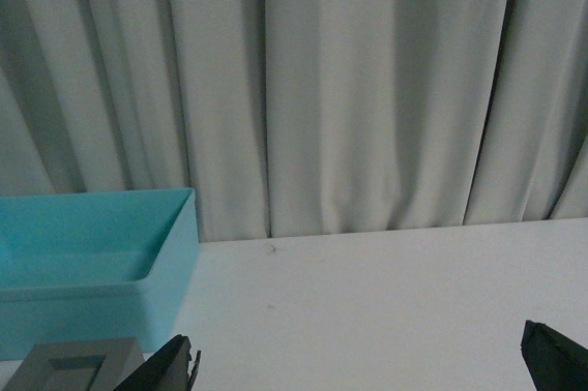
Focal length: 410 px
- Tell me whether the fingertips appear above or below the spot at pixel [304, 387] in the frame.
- Above.
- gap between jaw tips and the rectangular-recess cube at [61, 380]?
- Roughly 340 millimeters.
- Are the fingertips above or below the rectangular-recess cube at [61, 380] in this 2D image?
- Above.
